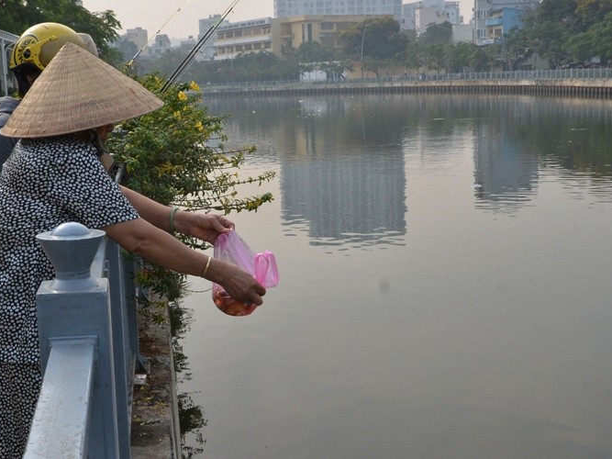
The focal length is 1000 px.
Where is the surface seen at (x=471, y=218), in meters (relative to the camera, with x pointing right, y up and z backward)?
(2.19, 0.14, -13.27)

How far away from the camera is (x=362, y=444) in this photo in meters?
6.11

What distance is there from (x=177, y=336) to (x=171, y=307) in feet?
2.28

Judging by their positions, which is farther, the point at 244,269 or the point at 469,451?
the point at 469,451

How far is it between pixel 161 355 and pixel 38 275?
105 inches

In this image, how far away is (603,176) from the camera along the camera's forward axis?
685 inches

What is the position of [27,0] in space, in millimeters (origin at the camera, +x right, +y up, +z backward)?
(-6279, 5154, -22583)

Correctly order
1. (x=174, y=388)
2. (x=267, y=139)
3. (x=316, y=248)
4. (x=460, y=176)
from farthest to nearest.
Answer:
1. (x=267, y=139)
2. (x=460, y=176)
3. (x=316, y=248)
4. (x=174, y=388)

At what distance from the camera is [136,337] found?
4198 millimetres

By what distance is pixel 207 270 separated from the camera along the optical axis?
8.39 feet

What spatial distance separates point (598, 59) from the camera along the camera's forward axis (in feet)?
222

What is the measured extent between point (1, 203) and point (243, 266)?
3.04 ft

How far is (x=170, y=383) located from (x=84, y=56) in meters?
2.30

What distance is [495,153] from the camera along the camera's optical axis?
75.3ft

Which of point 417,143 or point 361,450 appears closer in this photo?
point 361,450

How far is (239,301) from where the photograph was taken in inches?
108

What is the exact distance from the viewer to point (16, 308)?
7.36ft

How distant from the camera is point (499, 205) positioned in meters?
14.5

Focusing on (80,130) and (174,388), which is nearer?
(80,130)

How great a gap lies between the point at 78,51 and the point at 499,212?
11.7 metres

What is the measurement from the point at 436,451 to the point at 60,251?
188 inches

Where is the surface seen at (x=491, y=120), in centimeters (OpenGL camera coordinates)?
(688, 403, -3717)

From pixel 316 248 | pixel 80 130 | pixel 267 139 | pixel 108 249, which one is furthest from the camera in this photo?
pixel 267 139
